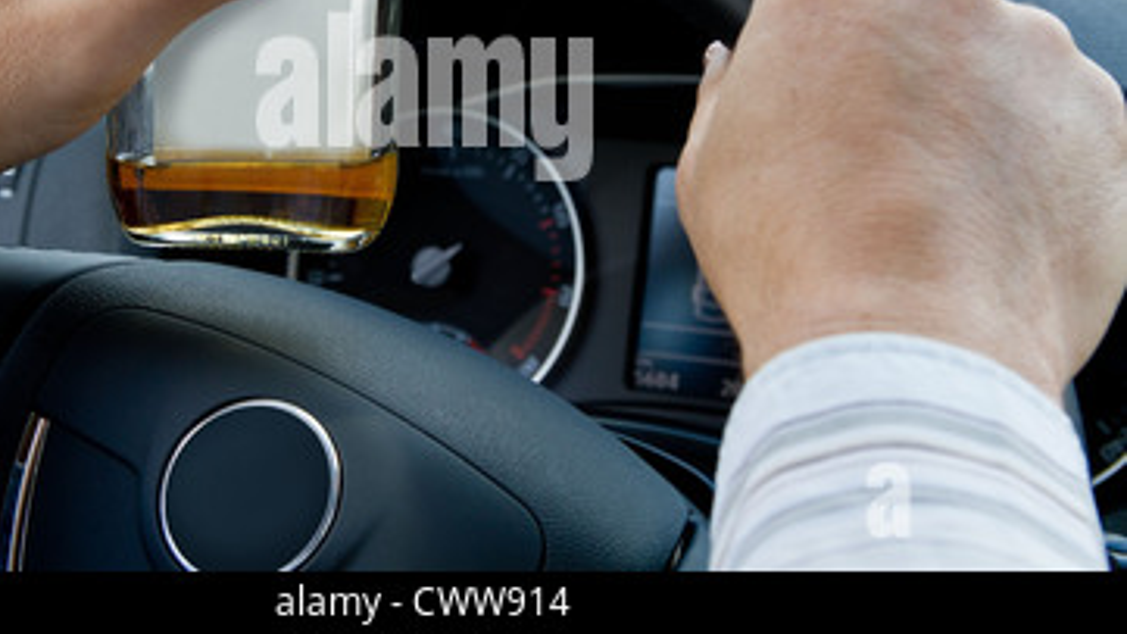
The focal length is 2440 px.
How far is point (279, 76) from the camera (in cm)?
73.7
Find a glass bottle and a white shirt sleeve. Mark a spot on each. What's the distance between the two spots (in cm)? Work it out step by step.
Glass bottle: pixel (273, 48), depth ~ 74.1 cm
White shirt sleeve: pixel (900, 463), depth ~ 60.8 cm
Difference in the image plane ~ 19.7 cm
Depth difference = 74.1 - 60.8 = 13.3 cm
Distance = sqrt(difference in the image plane**2 + depth difference**2) = sqrt(19.7**2 + 13.3**2) = 23.8 cm
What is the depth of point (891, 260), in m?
0.63
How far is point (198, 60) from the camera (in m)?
0.78
